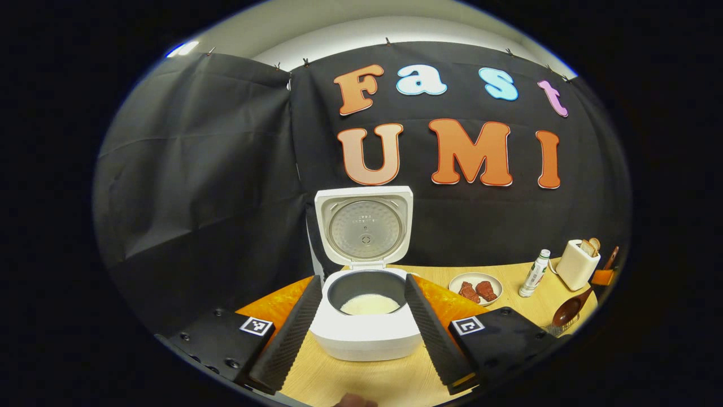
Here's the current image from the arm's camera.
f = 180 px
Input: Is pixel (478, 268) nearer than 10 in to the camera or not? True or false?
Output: False
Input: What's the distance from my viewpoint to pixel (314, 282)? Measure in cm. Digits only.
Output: 13.0
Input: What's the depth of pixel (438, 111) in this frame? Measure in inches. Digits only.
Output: 23.8
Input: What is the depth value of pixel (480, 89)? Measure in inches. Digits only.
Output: 19.1
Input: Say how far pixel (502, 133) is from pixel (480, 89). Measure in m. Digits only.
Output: 0.245
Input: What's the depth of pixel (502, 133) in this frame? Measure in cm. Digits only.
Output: 49.9
